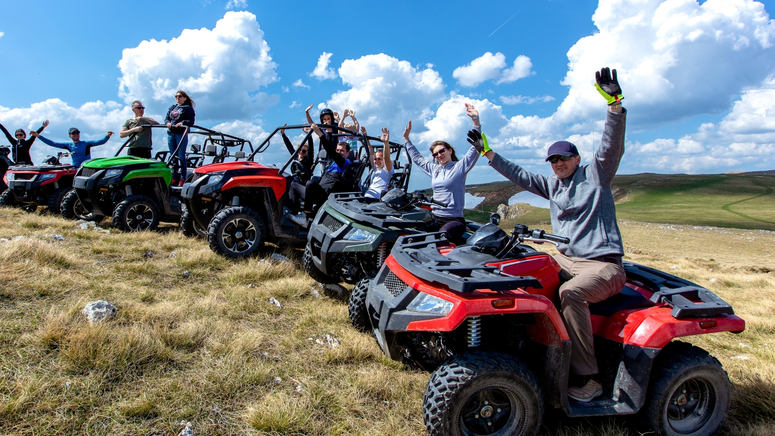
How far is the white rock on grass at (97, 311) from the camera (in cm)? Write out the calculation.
Edge pixels: (82, 313), (115, 305)
Real span ~ 30.9 cm
Span in pixels = sqrt((115 - 82)**2 + (313 - 305)**2) = 34 px
Focal length ~ 430 px
Depth = focal length * real span / span in pixels = 430 * 30.9 / 34 = 390.8 cm
